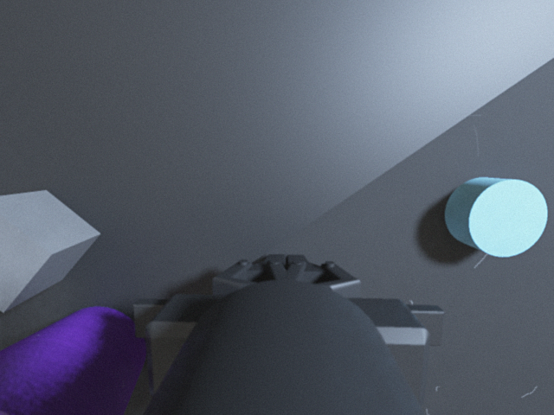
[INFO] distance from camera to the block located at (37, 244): 12.2 centimetres
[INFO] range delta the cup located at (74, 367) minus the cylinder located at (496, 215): -2.4 centimetres
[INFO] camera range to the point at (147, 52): 14.4 centimetres
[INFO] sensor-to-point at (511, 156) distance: 15.6 centimetres
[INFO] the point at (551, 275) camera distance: 16.7 centimetres
